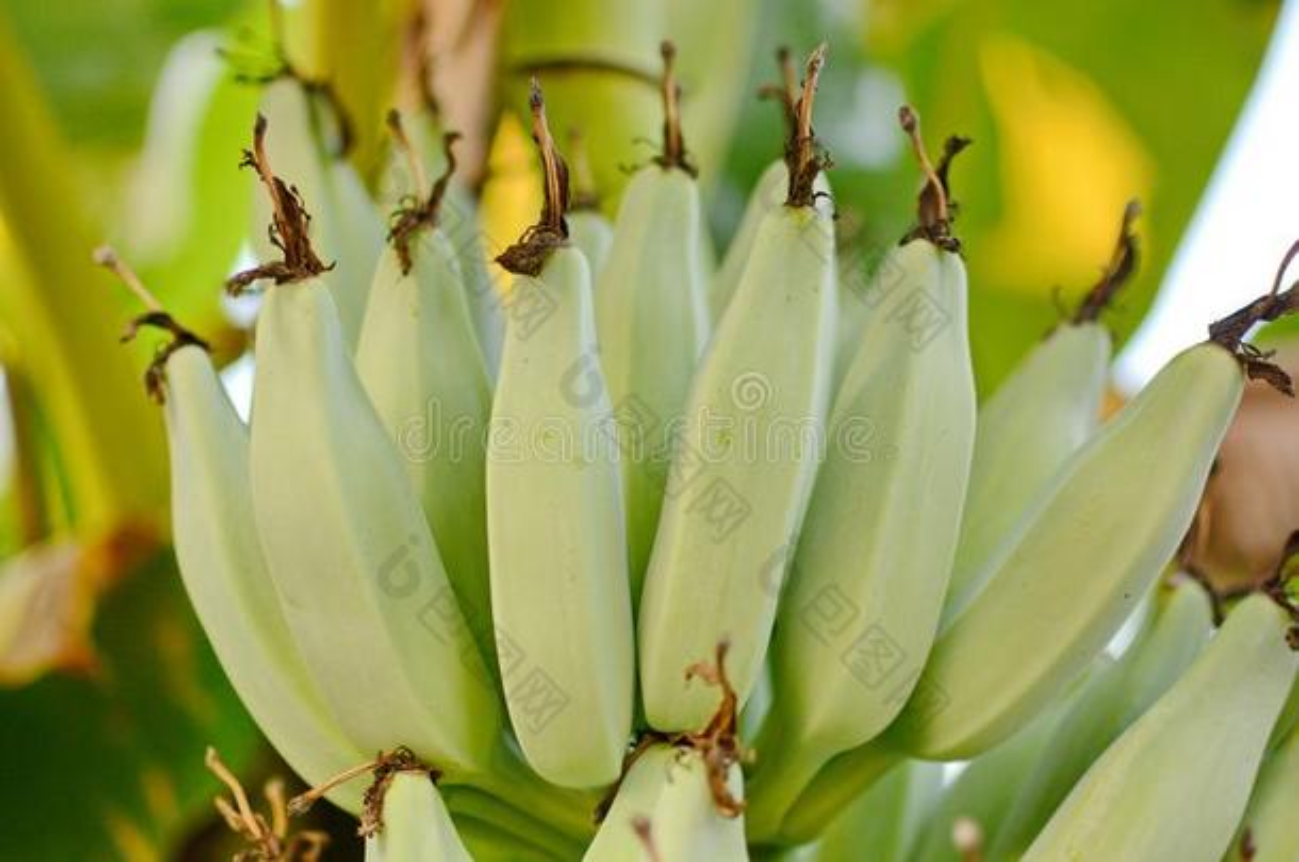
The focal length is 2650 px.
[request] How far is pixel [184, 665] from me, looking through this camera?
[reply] approximately 726 mm
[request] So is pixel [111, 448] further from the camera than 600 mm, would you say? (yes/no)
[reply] yes
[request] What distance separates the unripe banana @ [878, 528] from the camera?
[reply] approximately 559 mm
